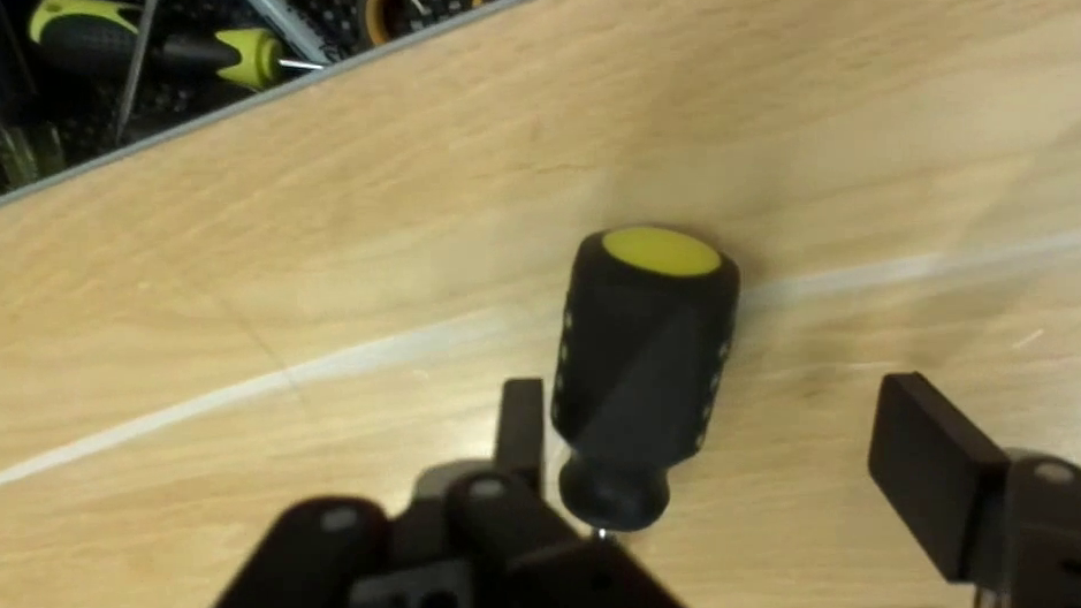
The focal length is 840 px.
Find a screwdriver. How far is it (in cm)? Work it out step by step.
Location: (644, 344)
Endpoints: (557, 363), (715, 395)
Span in pixels = √((715 − 557)² + (395 − 363)²) = 161 px
Actual span ≈ 3.0 cm
Depth = focal length × actual span ÷ span in pixels = 840 × 3.0 ÷ 161 = 15.7 cm
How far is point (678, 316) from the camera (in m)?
0.15
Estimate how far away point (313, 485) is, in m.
0.21
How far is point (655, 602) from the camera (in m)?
0.09
